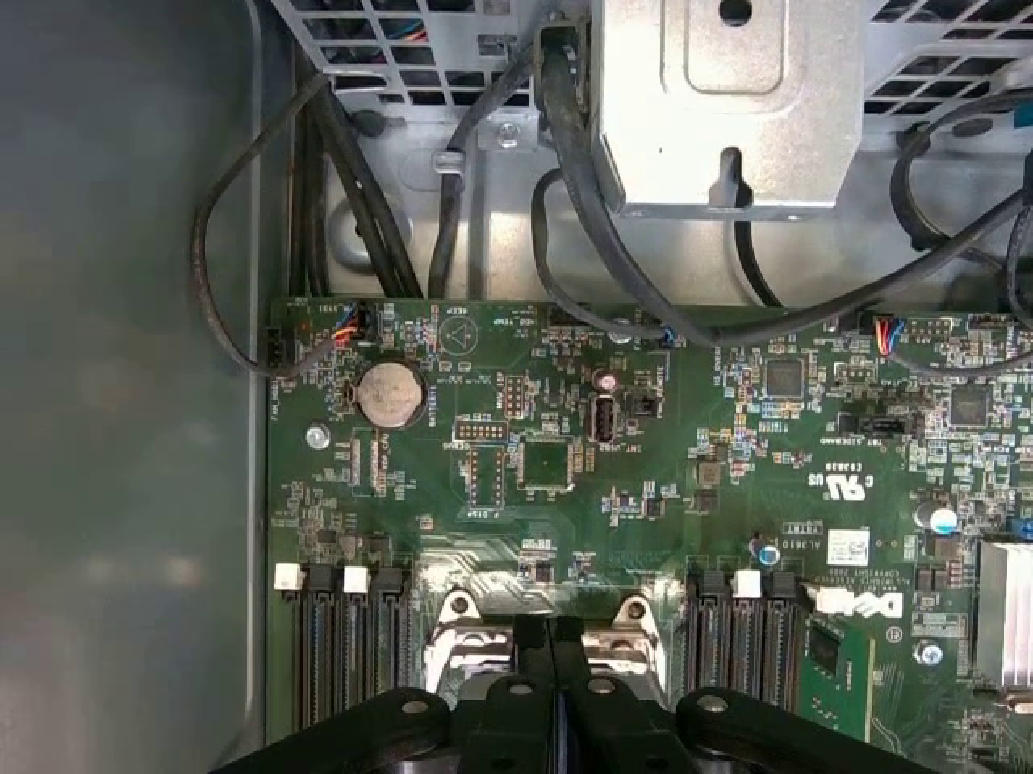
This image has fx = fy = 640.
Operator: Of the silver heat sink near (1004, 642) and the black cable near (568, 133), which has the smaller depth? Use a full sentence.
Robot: Between the black cable near (568, 133) and the silver heat sink near (1004, 642), the nearer to the camera turns out to be the black cable.
